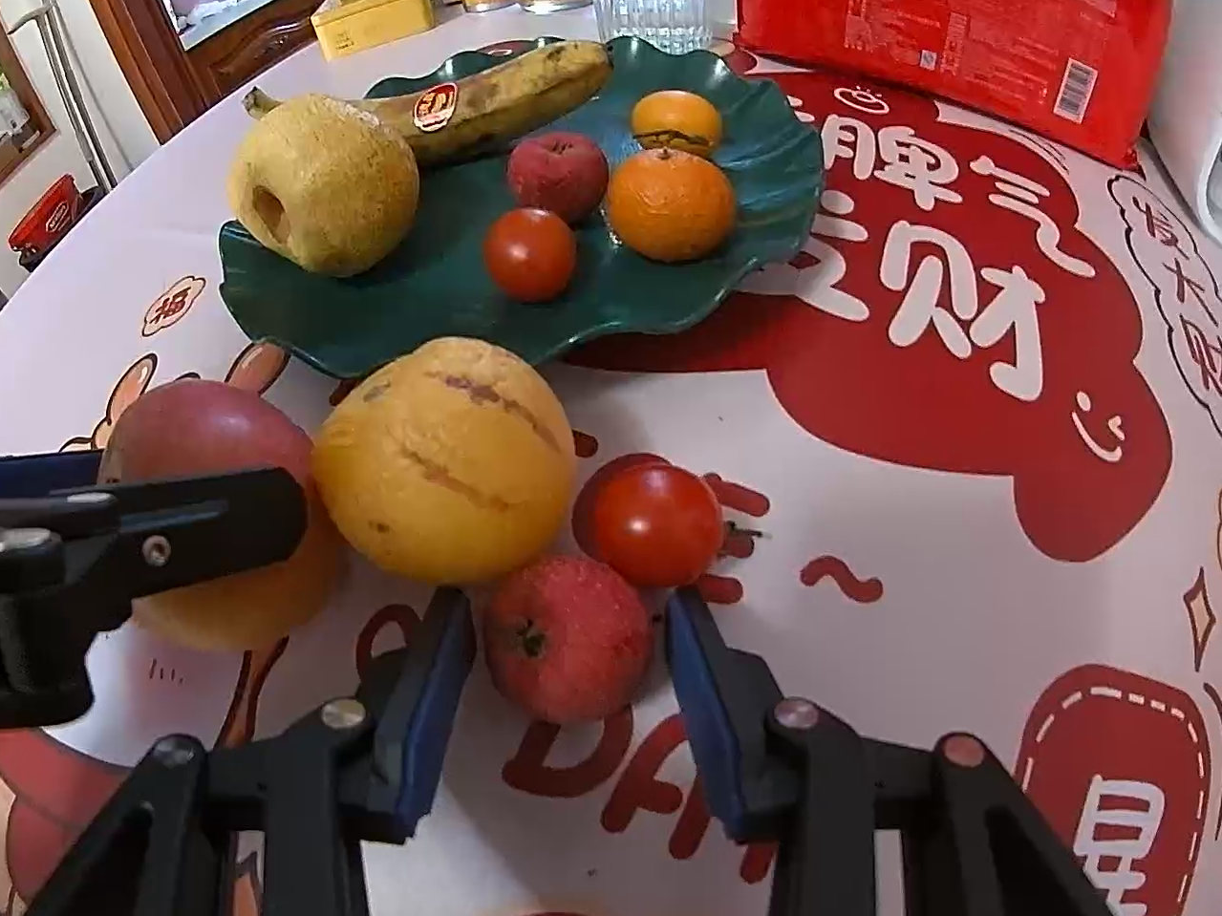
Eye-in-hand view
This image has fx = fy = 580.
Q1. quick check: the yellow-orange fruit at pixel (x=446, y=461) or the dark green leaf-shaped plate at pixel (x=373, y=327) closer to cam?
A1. yellow-orange fruit

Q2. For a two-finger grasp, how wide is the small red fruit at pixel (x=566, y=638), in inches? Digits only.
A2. 1.3

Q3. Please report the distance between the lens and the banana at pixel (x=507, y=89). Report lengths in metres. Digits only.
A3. 0.199

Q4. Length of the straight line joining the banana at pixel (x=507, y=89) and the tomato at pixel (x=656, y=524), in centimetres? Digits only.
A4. 18.3

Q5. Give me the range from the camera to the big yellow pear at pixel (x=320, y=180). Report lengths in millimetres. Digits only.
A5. 154

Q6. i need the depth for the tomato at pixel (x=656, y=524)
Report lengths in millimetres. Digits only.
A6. 115

